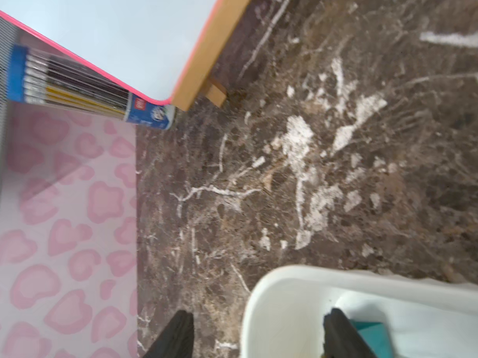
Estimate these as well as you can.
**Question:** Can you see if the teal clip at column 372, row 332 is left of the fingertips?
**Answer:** No.

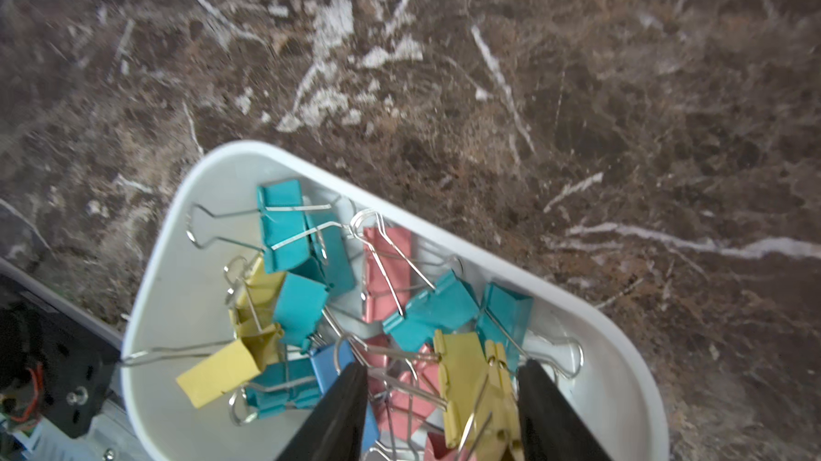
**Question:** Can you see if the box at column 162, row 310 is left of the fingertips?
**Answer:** Yes.

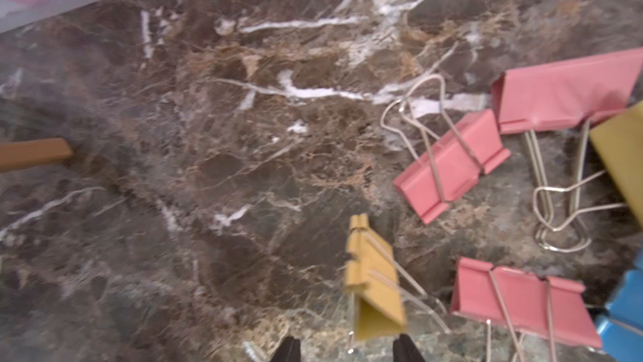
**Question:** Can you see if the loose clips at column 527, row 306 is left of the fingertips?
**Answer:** No.

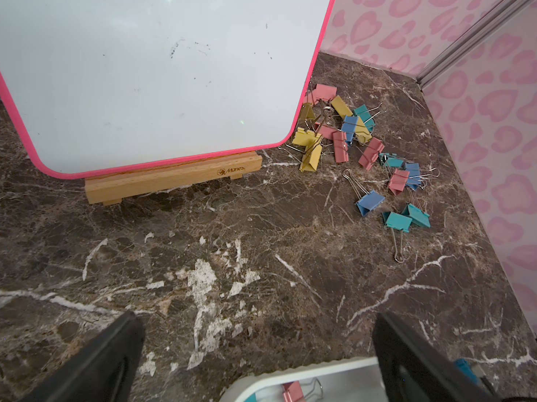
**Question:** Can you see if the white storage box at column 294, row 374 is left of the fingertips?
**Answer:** No.

